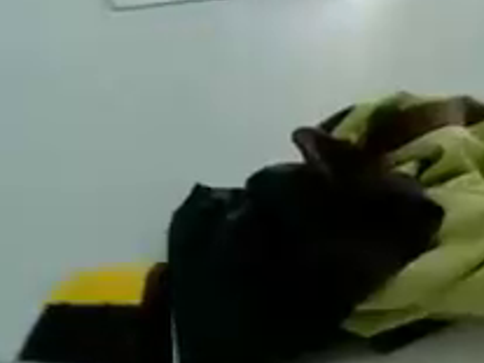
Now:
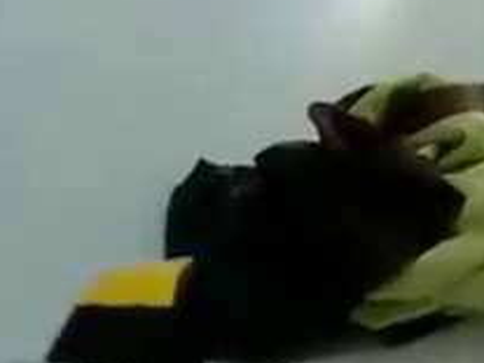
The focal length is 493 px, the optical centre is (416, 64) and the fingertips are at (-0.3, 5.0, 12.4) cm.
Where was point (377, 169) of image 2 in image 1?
[361, 188]
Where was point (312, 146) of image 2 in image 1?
[298, 168]
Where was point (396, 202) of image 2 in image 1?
[379, 219]
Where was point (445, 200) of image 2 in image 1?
[426, 214]
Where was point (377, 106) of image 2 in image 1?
[359, 127]
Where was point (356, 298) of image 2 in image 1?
[346, 309]
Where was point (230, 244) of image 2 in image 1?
[225, 264]
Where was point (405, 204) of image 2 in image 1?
[388, 220]
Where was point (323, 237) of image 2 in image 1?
[313, 254]
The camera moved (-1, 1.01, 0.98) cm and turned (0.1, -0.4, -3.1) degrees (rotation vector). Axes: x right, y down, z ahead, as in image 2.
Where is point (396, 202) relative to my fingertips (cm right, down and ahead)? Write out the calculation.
In image 1: (379, 219)
Lens distortion: small
Without the rotation = (379, 219) rotated by (-0.1, 0.4, 3.1) degrees = (374, 218)
Shift in x = 374 - 396 = -22 px
Pixels from centre = 374 - 416 = -42 px
Depth = (focal length * move right - pixels from centre * move ahead) / shift = (493 * (-1) - (-42) * 0.98) / (-22) = (-493 - (-41.16)) / (-22) = -451.84 / (-22) = 20.5 cm
Right of the camera ≈ -0.9 cm
Down from the camera ≈ 5.9 cm
From the fingertips = (right, down, depth) - fingertips = (-0.9, 5.9, 20.5) - (-0.3, 5.0, 12.4) = (-0.6, 0.9, 8.1) cm
If I closed now, would that point be between the fingertips? no
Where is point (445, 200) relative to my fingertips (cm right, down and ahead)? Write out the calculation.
In image 1: (426, 214)
Lens distortion: small
Without the rotation = (426, 214) rotated by (-0.1, 0.4, 3.1) degrees = (421, 215)
Shift in x = 421 - 445 = -24 px
Pixels from centre = 421 - 416 = 5 px
Depth = (focal length * move right - pixels from centre * move ahead) / shift = (493 * (-1) - 5 * 0.98) / (-24) = (-493 - 4.9) / (-24) = -497.9 / (-24) = 20.7 cm
Right of the camera ≈ 1.3 cm
Down from the camera ≈ 5.9 cm
From the fingertips = (right, down, depth) - fingertips = (1.3, 5.9, 20.7) - (-0.3, 5.0, 12.4) = (1.6, 0.9, 8.3) cm
If I closed now, would that point be between the fingertips? no
